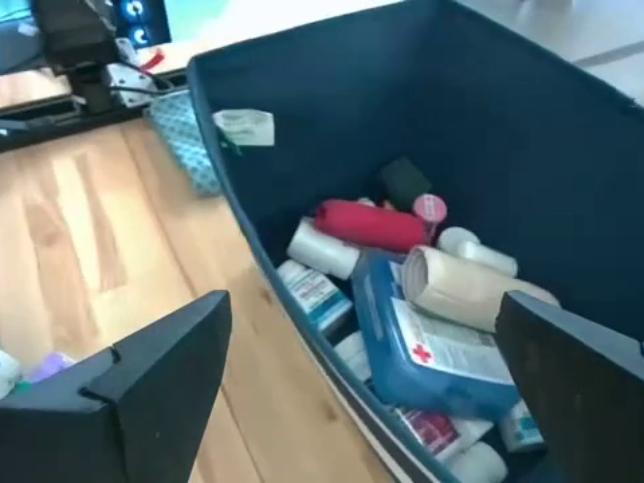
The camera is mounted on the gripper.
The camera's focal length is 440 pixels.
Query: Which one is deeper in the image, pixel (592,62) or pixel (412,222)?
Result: pixel (592,62)
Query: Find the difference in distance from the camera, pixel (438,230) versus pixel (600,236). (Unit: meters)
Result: 0.135
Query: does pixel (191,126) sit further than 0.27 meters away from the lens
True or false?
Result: True
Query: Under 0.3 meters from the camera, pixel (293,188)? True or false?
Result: False
